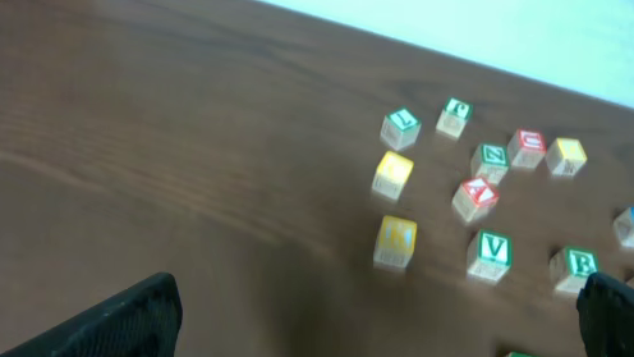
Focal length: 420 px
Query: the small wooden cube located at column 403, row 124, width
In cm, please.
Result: 4 cm.
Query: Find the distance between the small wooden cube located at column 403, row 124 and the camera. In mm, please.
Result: 440 mm.
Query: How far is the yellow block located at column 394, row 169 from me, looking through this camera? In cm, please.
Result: 40 cm.
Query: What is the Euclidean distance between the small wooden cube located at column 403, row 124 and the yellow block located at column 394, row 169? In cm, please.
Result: 6 cm.
